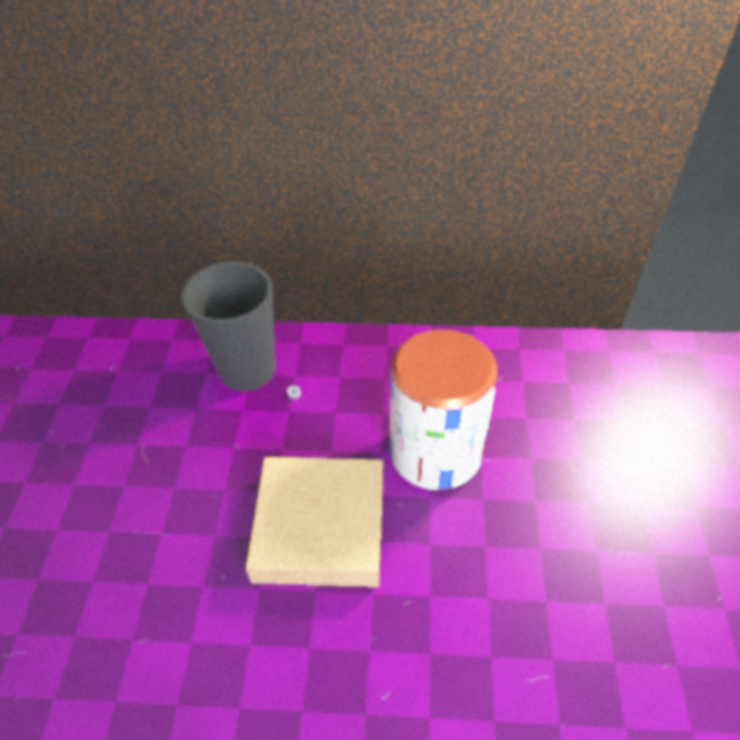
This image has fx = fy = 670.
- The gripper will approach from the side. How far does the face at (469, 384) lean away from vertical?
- 89 degrees.
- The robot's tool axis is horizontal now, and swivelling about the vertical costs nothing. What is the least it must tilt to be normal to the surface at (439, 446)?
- 0 degrees.
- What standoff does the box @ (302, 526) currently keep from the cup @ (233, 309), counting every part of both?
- 9.0 centimeters.
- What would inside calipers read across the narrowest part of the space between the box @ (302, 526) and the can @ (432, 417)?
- 1.2 centimeters.
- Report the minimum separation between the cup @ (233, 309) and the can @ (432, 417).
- 11.9 centimeters.
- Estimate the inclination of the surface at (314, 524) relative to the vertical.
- 90 degrees.
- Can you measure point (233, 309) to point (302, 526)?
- 21.6 centimeters.
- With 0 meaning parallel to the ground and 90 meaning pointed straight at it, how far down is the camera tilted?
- 48 degrees.
